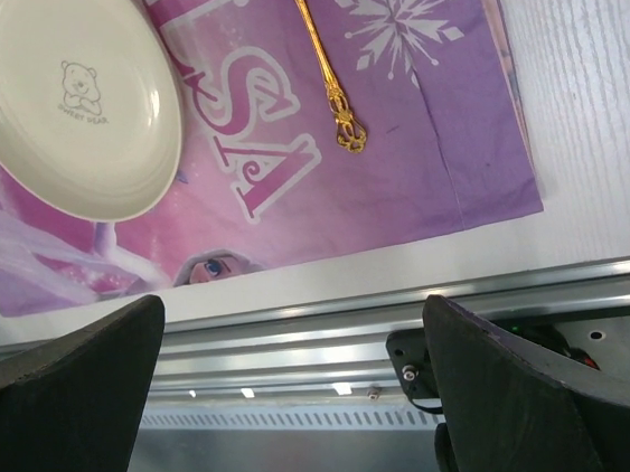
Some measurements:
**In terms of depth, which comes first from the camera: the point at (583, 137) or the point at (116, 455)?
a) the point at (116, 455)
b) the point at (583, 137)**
a)

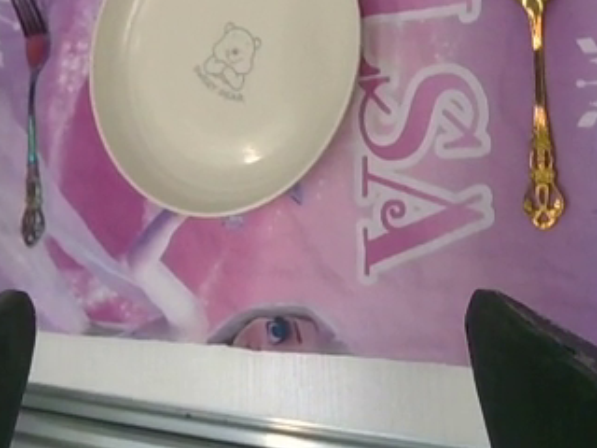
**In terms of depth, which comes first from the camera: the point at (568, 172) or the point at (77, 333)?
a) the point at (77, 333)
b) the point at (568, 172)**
b)

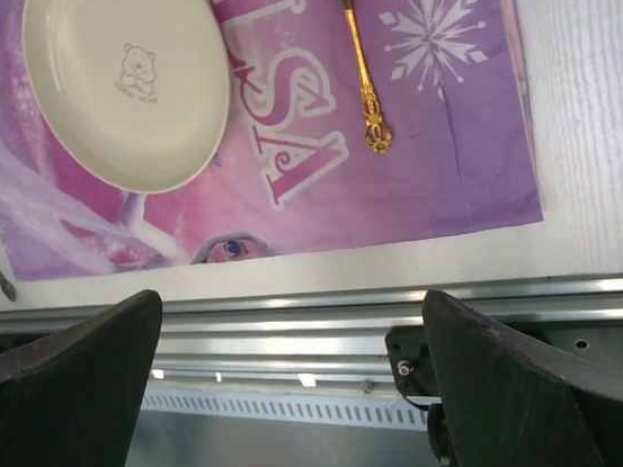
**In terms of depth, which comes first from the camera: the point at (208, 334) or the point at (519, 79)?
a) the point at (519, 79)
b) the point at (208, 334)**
a)

